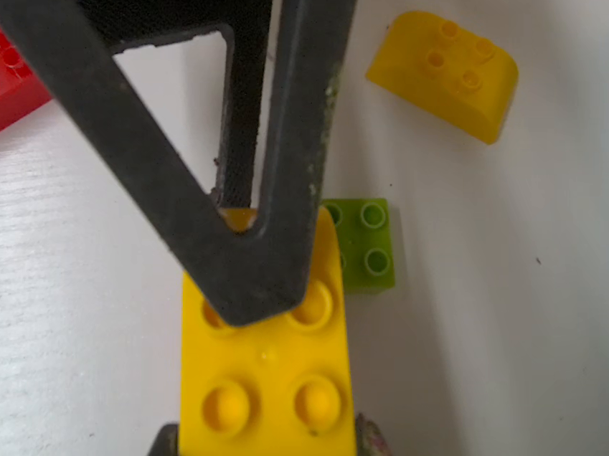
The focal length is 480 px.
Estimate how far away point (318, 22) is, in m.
0.065
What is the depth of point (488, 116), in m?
0.199
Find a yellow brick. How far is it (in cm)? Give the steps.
Position in the image: (445, 68)
Edge pixels: (386, 37), (509, 103)
Size in the image = sqrt((509 - 386)**2 + (103 - 37)**2) = 140 px
True size ~ 5.8 cm
Depth = focal length * true size / size in the image = 480 * 5.8 / 140 = 19.9 cm
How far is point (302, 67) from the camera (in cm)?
6.7
